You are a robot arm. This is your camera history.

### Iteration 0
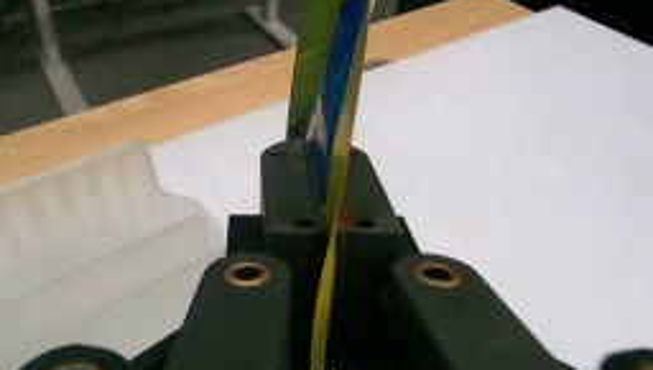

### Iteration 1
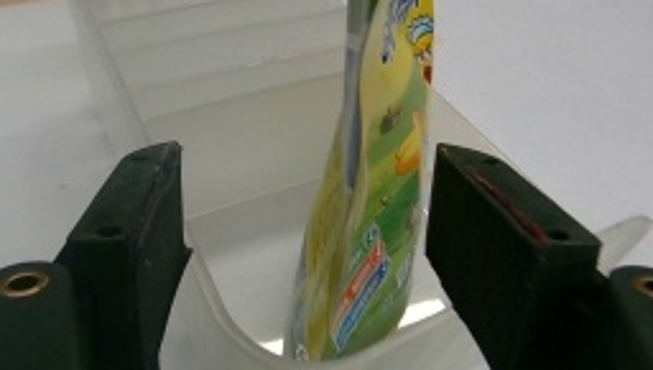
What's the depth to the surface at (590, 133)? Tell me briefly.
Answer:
Depth: 33.8 cm.
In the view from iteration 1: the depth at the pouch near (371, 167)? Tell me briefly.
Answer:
Around 13.8 cm.
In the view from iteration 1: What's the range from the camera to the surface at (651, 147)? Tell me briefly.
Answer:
Maybe 33.9 cm.
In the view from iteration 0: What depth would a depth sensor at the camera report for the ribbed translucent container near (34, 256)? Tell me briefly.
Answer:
About 25.7 cm from the camera.
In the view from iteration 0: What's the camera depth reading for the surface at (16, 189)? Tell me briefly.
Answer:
23.6 cm or so.
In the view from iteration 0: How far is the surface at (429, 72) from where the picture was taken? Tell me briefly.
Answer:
Looks like 51.5 cm.
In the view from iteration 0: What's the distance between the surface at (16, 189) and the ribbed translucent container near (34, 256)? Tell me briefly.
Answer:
I'd say 3.9 cm.
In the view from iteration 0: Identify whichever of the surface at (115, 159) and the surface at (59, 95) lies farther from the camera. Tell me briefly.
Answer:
Looks like the surface at (59, 95).
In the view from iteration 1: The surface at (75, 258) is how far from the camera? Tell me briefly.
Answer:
The surface at (75, 258) sits about 6.8 cm away.
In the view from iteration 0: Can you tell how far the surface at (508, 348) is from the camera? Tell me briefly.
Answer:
Close to 6.1 cm.
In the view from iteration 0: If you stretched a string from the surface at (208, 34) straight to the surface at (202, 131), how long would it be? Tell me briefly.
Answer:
Roughly 147.2 cm in a straight line.
